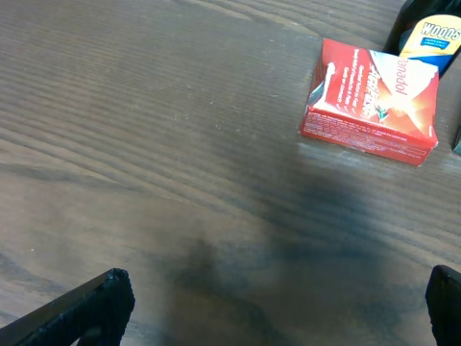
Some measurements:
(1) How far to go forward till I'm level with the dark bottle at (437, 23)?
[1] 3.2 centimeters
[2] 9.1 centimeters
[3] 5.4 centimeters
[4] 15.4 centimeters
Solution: 4
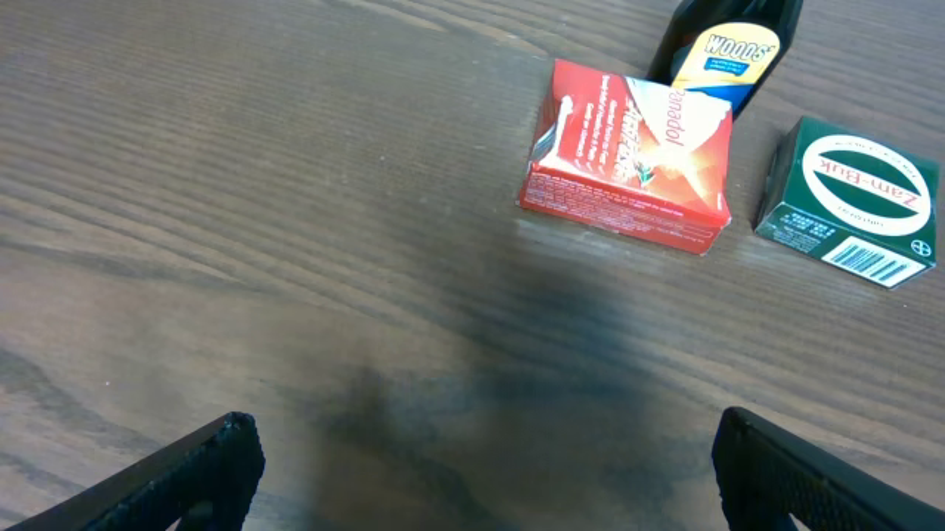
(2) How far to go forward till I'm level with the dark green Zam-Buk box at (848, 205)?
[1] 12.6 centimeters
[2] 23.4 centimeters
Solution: 1
